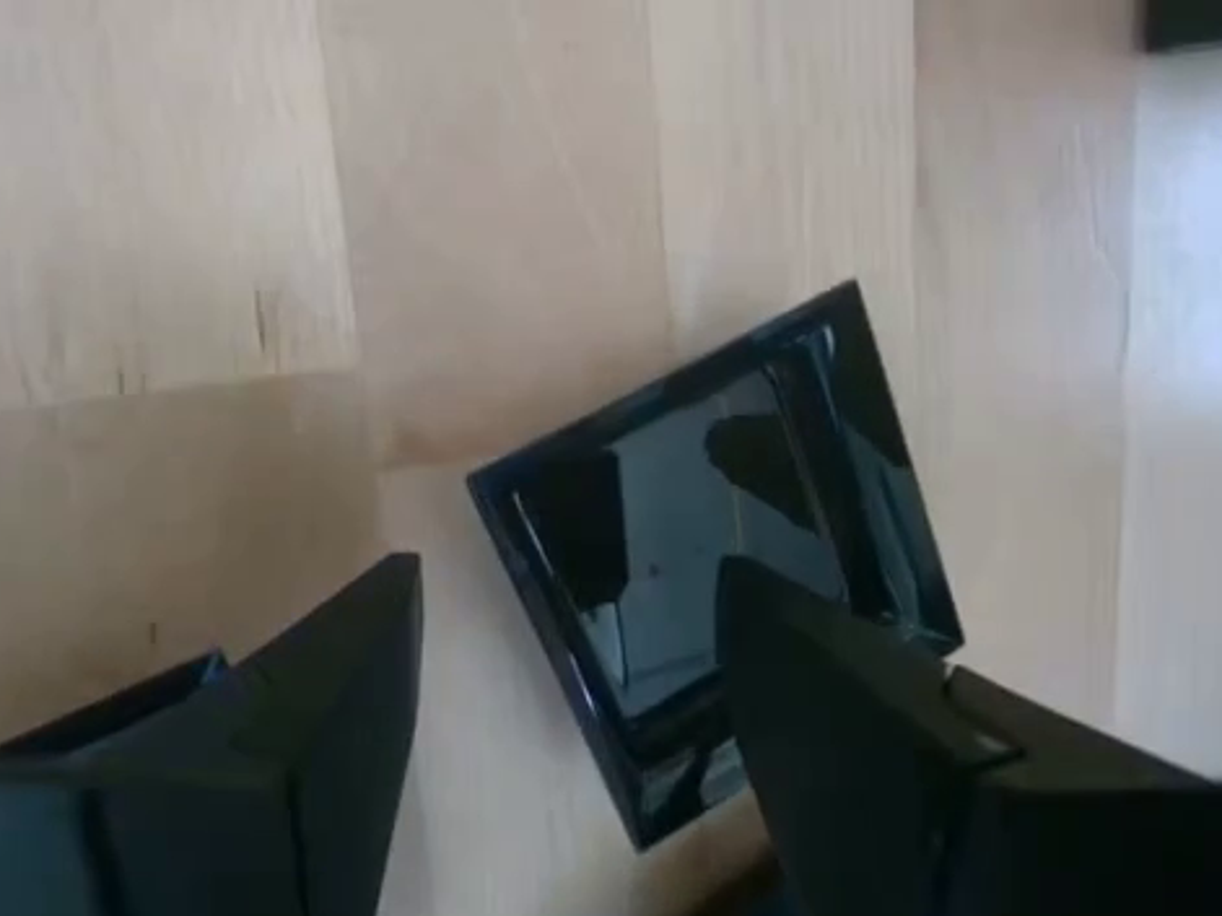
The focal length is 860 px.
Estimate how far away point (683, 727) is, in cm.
11.7
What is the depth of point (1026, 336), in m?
0.136
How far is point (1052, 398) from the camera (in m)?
0.138
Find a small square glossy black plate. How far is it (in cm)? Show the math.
Pixel: (743, 463)
Opposite edges: (552, 664), (914, 478)
Size in pixels = sqrt((914 - 552)^2 + (664 - 478)^2) = 407 px
Actual size: about 5.8 cm
Distance = focal length * actual size / size in pixels = 860 * 5.8 / 407 = 12.3 cm
